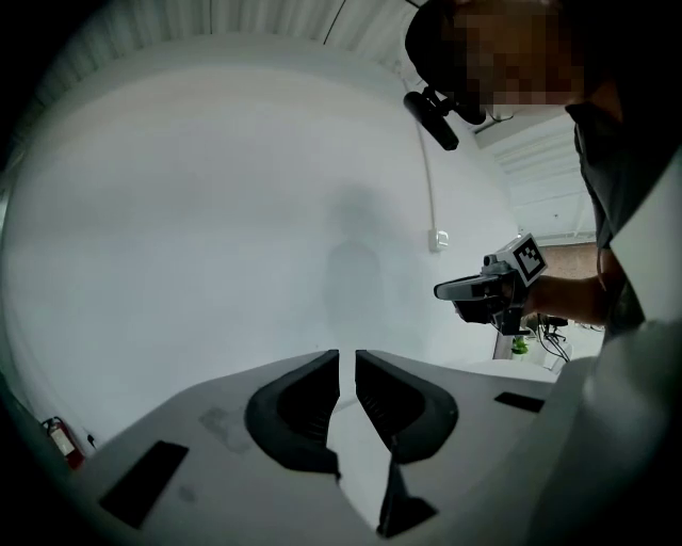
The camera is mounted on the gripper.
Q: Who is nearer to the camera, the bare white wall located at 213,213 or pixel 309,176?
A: Looks like the bare white wall located at 213,213.
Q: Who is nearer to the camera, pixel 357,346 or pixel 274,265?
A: Looks like pixel 274,265.
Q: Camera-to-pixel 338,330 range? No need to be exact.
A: Approximately 47 cm.
